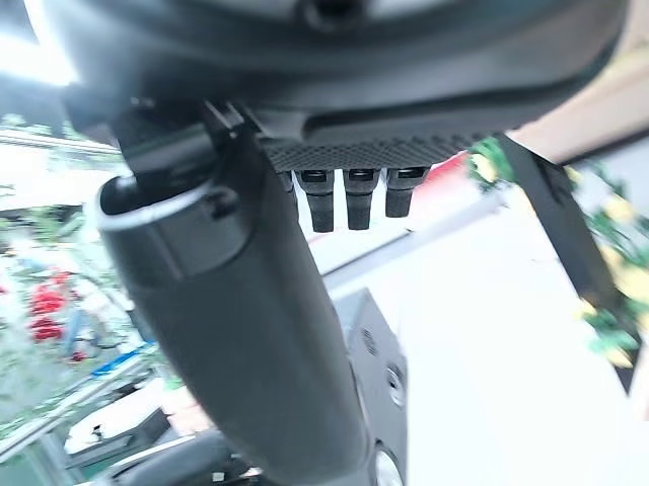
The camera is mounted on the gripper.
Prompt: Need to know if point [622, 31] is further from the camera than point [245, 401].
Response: no

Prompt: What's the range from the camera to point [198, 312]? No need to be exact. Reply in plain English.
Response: Point [198, 312] sits about 6 cm away.

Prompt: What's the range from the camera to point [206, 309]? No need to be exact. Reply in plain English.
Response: About 6 cm.

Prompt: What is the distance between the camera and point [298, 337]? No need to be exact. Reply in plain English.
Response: 7 cm, roughly.

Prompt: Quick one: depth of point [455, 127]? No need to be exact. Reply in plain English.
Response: Its depth is about 6 cm.

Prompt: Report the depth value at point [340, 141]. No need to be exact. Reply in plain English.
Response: About 7 cm from the camera.

